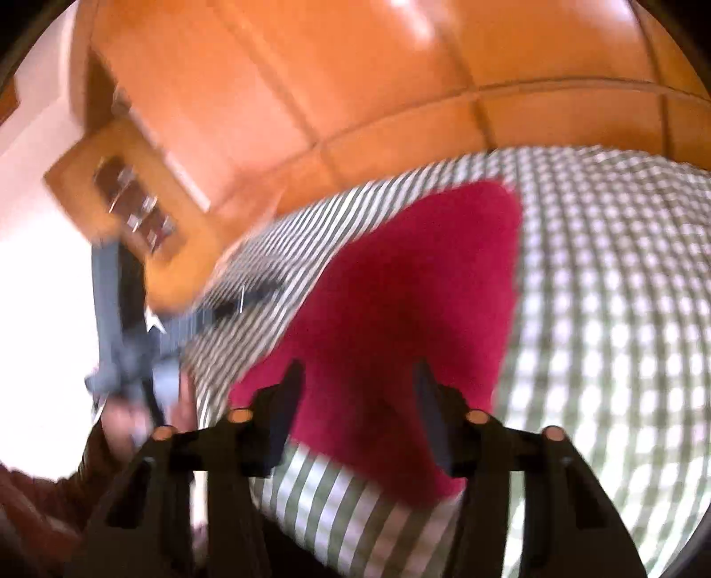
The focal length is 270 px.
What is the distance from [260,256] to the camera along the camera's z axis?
0.629 metres

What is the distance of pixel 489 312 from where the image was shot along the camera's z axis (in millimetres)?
200

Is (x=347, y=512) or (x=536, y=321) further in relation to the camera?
(x=536, y=321)

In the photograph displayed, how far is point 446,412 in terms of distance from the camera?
3.19 inches

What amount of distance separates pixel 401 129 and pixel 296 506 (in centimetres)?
59.9

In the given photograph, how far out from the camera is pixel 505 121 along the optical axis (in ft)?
1.136

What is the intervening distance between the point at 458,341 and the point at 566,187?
11.16 inches

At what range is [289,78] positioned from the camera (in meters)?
0.464

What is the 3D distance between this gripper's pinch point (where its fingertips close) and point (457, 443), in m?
0.069

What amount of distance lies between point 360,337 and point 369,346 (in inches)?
0.55

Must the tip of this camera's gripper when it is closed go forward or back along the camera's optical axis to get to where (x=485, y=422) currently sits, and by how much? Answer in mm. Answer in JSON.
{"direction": "back", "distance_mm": 59}

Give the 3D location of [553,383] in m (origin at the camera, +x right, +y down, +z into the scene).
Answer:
(0.145, 0.063, 0.150)

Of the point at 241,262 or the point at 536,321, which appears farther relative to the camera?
the point at 241,262

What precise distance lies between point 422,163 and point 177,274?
2.305 metres

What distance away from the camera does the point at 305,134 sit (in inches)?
22.69

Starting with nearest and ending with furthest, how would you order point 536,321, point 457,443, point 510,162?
point 457,443 < point 536,321 < point 510,162

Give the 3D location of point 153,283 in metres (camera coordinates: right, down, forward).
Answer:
(-1.806, -0.109, 2.015)

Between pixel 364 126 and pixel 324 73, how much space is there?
0.493 feet

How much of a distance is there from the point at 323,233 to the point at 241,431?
47.9 cm

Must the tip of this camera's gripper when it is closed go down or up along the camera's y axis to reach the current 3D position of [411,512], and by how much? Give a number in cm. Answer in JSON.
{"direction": "down", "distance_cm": 10.8}

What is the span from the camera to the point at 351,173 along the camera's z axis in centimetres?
60.8

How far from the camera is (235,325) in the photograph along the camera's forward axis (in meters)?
0.466

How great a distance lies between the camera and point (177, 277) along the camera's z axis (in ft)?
6.813

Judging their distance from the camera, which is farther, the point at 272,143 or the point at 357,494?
the point at 272,143

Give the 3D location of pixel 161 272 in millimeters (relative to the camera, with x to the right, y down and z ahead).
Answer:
(-1745, -212, 2063)

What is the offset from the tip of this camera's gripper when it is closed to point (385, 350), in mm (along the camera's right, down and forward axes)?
(25, 6, 82)

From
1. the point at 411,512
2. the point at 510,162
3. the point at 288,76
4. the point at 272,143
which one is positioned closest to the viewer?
the point at 411,512
